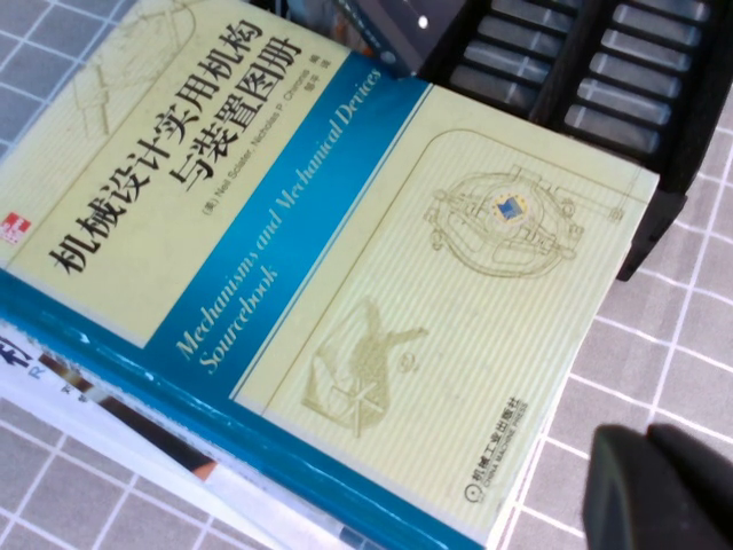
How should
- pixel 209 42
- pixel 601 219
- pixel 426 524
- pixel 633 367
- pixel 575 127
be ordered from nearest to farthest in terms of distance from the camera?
pixel 426 524 → pixel 601 219 → pixel 209 42 → pixel 633 367 → pixel 575 127

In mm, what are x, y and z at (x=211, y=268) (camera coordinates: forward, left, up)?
(298, 63, 7)

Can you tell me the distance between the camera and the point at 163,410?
0.279 meters

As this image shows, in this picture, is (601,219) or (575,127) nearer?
(601,219)

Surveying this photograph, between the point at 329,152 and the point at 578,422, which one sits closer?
the point at 329,152

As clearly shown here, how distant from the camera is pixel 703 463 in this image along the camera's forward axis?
99 millimetres

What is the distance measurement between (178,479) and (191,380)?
2.98 inches

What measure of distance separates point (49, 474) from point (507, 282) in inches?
10.47

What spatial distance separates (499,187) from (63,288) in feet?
0.640

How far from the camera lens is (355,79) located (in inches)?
13.11

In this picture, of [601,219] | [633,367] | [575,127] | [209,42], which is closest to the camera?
[601,219]

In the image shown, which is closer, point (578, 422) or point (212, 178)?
point (212, 178)

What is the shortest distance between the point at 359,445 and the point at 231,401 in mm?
54

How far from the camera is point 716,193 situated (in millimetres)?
435

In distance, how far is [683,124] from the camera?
1.489 ft

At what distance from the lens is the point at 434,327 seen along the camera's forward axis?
28.3 cm

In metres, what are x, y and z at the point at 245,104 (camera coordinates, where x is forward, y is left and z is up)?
(0.331, 0.053, 0.086)

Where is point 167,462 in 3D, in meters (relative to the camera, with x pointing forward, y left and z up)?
(0.329, 0.090, -0.085)

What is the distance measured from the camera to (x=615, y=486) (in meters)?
0.098

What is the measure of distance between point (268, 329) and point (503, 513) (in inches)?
4.57

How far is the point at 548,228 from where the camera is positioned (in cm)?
29.8

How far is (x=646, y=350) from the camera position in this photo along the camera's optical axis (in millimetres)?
396

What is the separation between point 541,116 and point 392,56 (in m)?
0.088
